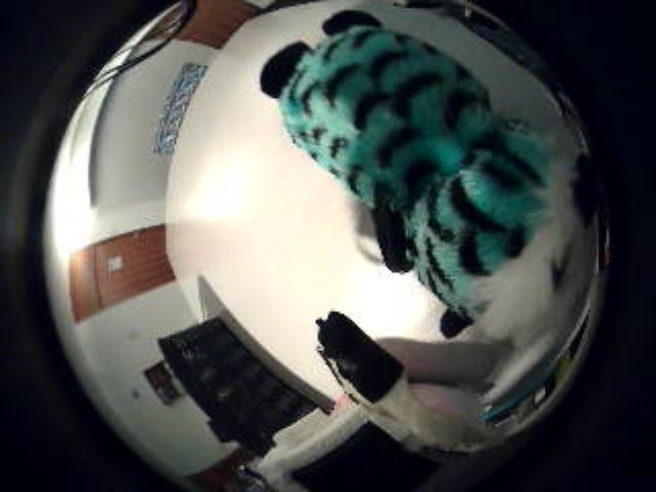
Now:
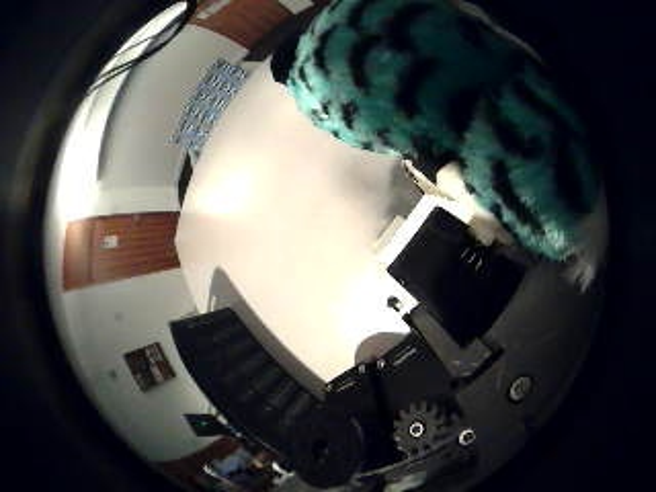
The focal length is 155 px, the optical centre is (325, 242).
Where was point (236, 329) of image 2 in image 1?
[230, 340]
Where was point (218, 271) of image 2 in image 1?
[205, 280]
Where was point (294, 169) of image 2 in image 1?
[249, 145]
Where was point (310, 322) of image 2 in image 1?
[298, 336]
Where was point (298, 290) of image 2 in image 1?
[277, 298]
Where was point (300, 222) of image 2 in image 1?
[263, 211]
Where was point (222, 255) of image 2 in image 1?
[204, 262]
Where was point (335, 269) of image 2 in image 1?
[313, 270]
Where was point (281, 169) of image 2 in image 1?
[238, 150]
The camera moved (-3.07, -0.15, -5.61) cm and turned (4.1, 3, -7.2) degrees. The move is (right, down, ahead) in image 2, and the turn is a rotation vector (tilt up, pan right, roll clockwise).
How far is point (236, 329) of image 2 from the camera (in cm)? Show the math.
In image 1: (230, 340)
Lens distortion: too large to triangulate
Estimated depth: about 26.0 cm
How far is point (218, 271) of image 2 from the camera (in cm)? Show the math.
In image 1: (205, 280)
Lens distortion: too large to triangulate
Estimated depth: about 30.7 cm
